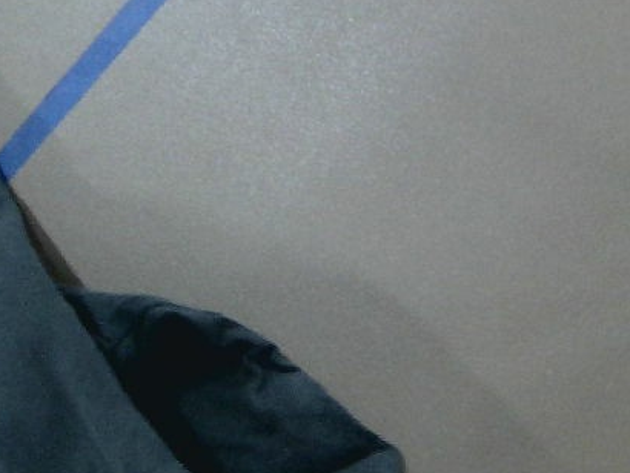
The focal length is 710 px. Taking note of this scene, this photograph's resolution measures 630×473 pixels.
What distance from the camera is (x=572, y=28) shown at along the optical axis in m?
0.183

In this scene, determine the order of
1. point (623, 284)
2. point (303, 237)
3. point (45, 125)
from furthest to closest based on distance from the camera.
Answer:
point (45, 125)
point (303, 237)
point (623, 284)

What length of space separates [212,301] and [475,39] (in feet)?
0.322

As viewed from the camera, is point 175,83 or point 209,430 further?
point 175,83

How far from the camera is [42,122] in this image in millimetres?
217

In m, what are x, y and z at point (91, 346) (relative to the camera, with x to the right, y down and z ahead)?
(-0.052, 0.026, 0.164)

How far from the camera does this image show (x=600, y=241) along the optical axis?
6.72 inches

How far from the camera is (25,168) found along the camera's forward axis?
0.707 ft

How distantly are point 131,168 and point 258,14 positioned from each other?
0.058m

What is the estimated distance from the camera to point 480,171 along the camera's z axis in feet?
0.594

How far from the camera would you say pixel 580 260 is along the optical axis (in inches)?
6.73

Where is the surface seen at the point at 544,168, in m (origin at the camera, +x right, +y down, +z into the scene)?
(0.056, -0.017, 0.177)

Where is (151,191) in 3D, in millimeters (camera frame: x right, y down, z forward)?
(-47, -13, 203)

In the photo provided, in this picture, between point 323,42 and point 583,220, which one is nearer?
point 583,220

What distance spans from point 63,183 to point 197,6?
0.216ft

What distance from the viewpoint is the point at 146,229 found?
20.1 cm

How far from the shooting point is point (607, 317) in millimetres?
167

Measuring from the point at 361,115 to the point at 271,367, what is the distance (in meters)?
0.071

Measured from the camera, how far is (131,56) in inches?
8.42

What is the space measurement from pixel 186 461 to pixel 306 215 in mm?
71

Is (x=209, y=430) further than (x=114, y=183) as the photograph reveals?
No

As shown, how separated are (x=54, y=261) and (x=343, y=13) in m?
0.109

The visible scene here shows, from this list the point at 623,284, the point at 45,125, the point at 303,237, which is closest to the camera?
the point at 623,284
